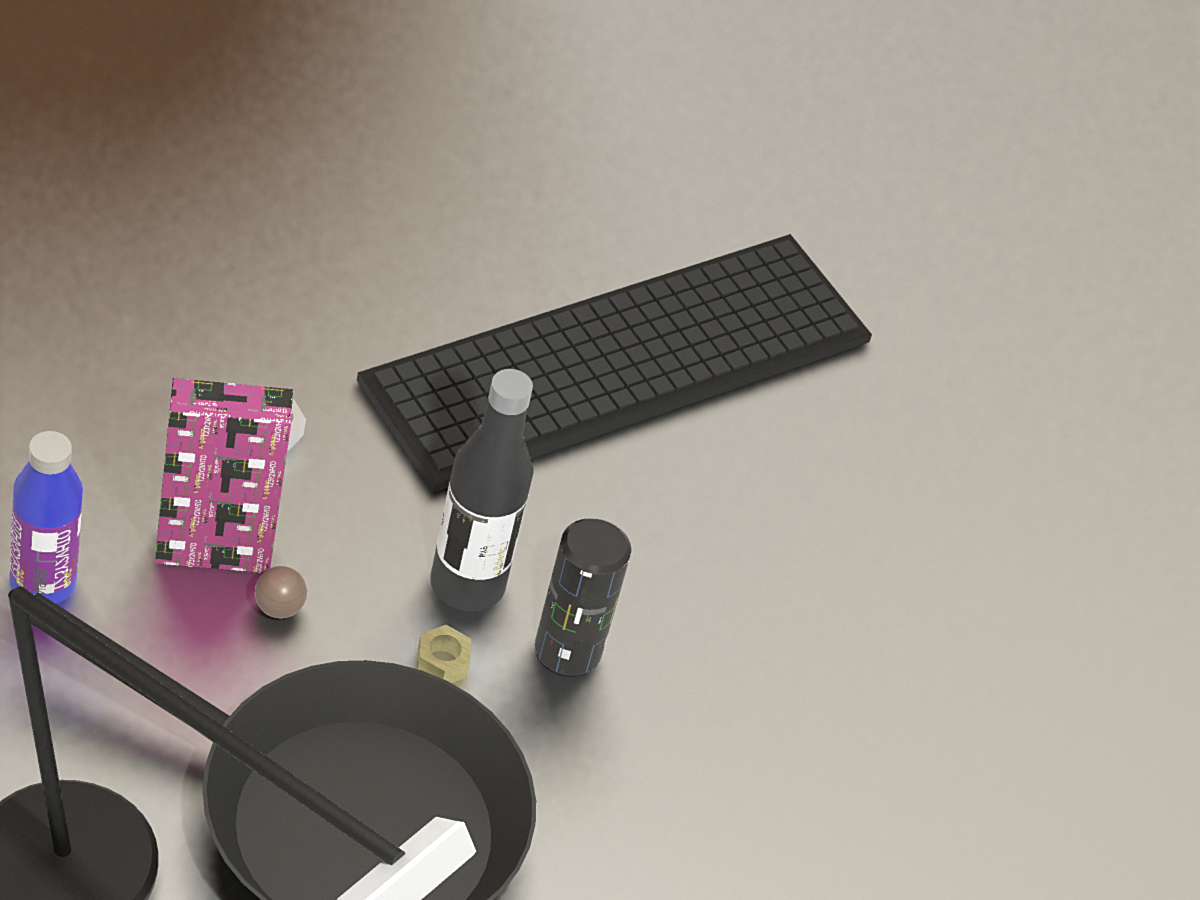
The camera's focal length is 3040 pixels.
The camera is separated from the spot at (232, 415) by 7.2 feet.
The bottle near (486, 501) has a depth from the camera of 7.4 feet.
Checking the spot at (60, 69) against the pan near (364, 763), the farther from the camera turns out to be the spot at (60, 69).
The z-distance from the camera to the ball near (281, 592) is 7.5 feet.
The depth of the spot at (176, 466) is 7.4 feet.
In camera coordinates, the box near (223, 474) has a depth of 7.4 feet.
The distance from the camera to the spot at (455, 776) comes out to 7.4 feet.
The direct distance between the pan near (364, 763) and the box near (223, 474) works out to 0.8 feet.
